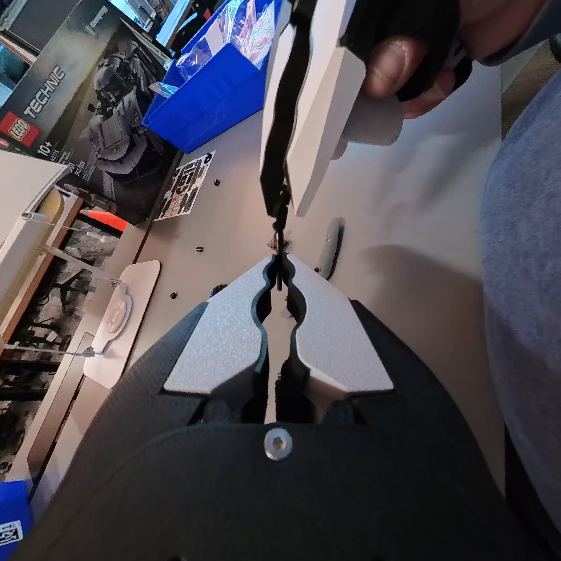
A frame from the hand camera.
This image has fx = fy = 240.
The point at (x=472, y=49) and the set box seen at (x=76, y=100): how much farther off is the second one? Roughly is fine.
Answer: 32 centimetres
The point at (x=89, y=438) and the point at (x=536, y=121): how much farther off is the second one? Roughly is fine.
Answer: 7 centimetres
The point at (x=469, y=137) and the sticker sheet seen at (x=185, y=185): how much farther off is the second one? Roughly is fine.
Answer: 31 centimetres
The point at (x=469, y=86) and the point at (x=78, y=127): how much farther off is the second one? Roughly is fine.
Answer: 25 centimetres
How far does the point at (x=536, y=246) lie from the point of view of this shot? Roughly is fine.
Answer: 11 centimetres
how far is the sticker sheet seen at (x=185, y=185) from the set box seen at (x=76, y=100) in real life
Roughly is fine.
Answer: 24 centimetres
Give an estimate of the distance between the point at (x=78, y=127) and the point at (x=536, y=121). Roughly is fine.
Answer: 66 centimetres
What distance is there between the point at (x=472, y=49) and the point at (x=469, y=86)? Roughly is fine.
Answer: 10 centimetres
